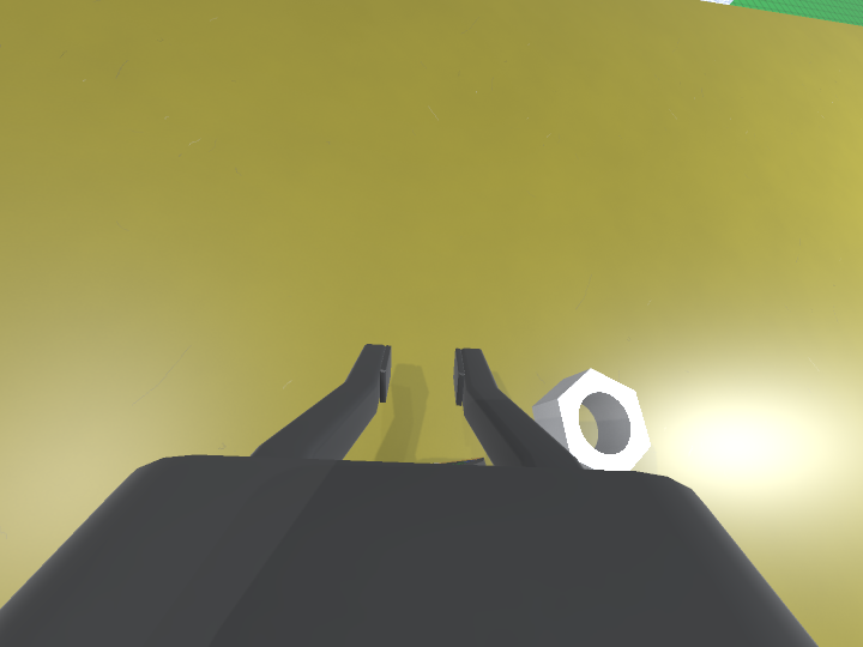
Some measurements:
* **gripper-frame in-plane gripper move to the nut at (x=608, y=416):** 3.1 inches right / 1.6 inches down
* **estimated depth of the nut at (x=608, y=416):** 7.0 inches
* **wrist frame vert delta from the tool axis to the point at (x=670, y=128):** 3.3 inches up
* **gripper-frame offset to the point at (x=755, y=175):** 9.4 inches right / 2.0 inches up / 7.6 inches forward
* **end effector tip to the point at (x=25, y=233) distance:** 5.8 inches
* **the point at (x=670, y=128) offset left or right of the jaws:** 6.7 inches right
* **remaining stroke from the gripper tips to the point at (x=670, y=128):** 7.6 inches
